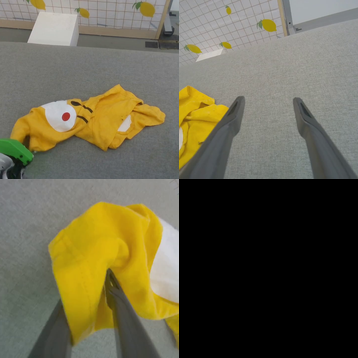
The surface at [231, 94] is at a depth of twenty-four centimetres.
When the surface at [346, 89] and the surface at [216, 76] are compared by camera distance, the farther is the surface at [216, 76].
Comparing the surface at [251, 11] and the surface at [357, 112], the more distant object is the surface at [251, 11].
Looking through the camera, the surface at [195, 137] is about twenty centimetres away.
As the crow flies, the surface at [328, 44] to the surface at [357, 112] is sixteen centimetres.
